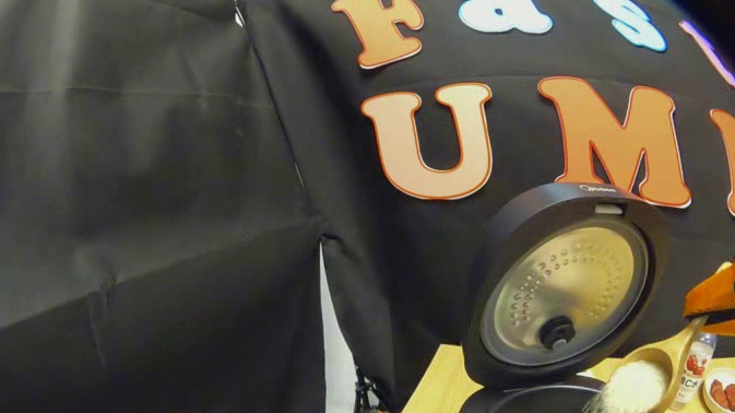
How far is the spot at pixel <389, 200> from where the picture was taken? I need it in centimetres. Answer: about 97 cm
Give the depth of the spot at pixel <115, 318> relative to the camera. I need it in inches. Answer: about 15 in
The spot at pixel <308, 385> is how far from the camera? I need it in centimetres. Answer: about 99 cm
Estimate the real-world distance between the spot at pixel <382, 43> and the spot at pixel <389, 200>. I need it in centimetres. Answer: about 50 cm
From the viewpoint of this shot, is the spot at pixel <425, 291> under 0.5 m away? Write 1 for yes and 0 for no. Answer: 0
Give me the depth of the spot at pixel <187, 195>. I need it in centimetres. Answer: about 61 cm
